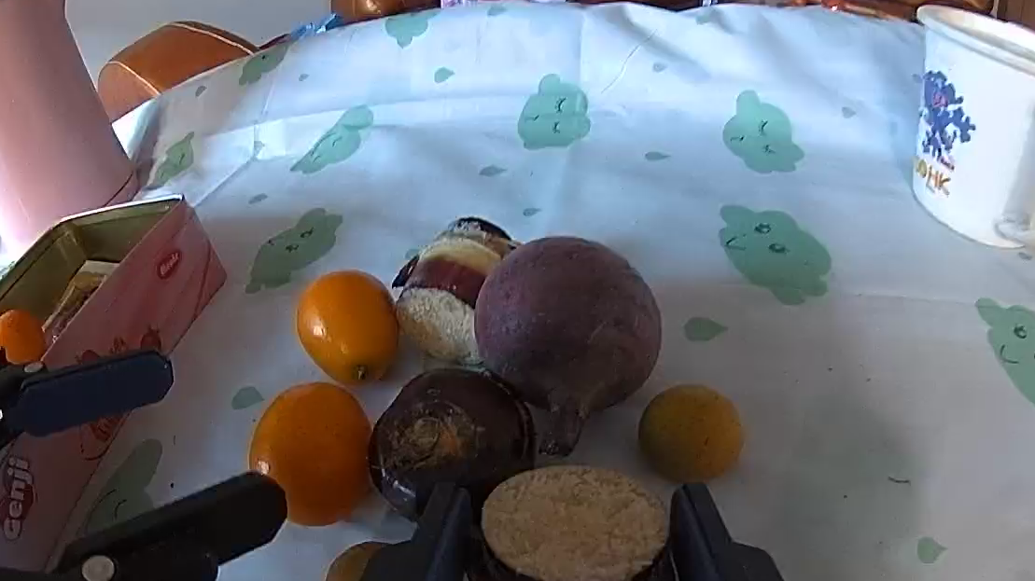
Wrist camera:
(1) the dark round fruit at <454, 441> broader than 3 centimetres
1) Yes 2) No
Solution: 1)
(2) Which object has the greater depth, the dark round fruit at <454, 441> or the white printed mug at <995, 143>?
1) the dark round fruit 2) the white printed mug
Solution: 2)
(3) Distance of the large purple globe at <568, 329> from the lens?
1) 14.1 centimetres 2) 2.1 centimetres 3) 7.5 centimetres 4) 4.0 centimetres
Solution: 1)
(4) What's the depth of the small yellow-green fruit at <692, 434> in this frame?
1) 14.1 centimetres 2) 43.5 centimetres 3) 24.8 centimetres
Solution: 1)
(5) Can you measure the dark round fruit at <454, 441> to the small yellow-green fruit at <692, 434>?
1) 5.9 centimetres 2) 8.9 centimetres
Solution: 1)
